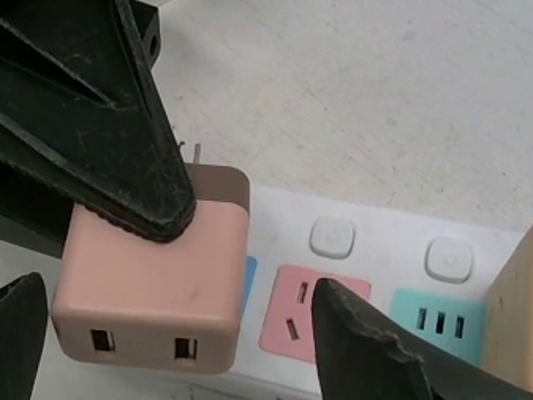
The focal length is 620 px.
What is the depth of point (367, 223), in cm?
23.3
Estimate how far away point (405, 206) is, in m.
0.267
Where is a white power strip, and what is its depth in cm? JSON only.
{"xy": [380, 245], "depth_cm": 22.8}
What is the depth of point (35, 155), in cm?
13.9
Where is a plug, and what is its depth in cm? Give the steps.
Pixel: (136, 302)
Edge pixels: (63, 256), (244, 272)
Size in pixels = sqrt((244 - 63)^2 + (272 - 256)^2) = 182 px
Real size: about 4.0 cm
Depth = focal length * real size / size in pixels = 620 * 4.0 / 182 = 13.6 cm
